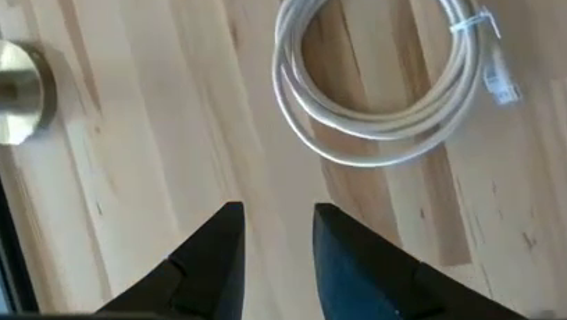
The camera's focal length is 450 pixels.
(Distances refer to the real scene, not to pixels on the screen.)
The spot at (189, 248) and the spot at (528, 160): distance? Estimated: 11.6 inches.
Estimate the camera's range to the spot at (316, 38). That's 13.2 inches.
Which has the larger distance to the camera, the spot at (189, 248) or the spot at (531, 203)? The spot at (531, 203) is deeper.
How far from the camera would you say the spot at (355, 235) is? It's about 3.4 inches away.
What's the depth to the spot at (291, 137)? Roughly 13.8 inches from the viewpoint.
